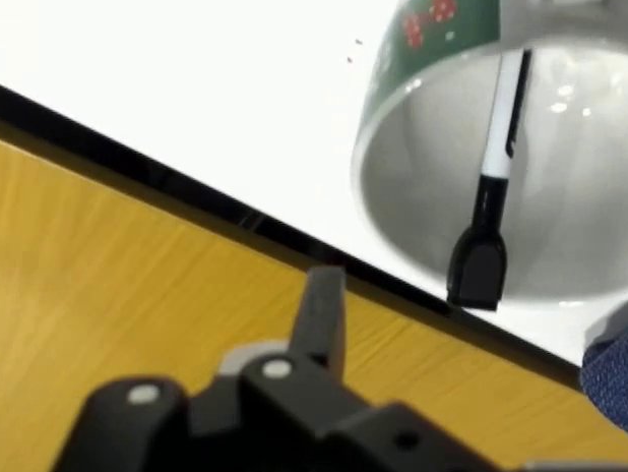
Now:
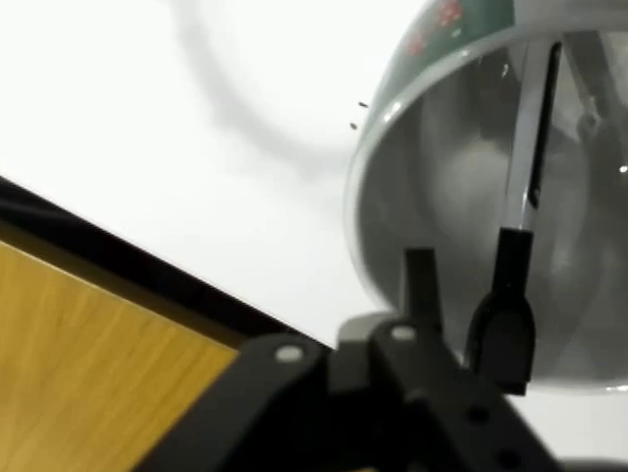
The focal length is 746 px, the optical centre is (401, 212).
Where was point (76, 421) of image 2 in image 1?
[95, 299]
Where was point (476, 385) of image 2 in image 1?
on the gripper
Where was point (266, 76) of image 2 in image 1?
[269, 16]
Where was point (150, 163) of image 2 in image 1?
[161, 87]
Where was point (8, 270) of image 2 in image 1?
[29, 174]
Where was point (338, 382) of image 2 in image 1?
on the gripper
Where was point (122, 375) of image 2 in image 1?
[136, 263]
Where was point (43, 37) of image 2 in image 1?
out of view
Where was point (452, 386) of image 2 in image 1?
on the gripper
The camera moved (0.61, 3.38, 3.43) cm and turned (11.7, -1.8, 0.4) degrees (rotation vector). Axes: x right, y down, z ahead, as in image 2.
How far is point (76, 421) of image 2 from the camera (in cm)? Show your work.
Same point in image 1: (95, 299)
Lens distortion: small
With the camera's turn undone = (95, 299) rotated by (-11.7, 1.8, -0.4) degrees = (110, 459)
Parallax in y = 459 − 421 = 38 px
Pixels from centre = 459 − 212 = 247 px
Depth = (focal length × move down − pixels from centre × move ahead) ÷ parallax = (746 × 3.38 − 247 × 3.43) ÷ 38 = (2521.48 − 847.21) ÷ 38 = 1674.27 ÷ 38 = 44.1 cm
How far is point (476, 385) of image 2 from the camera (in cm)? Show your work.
Same point in image 1: it moves with the camera, so can't triangulate
Depth by eye ≈ 10.3 cm
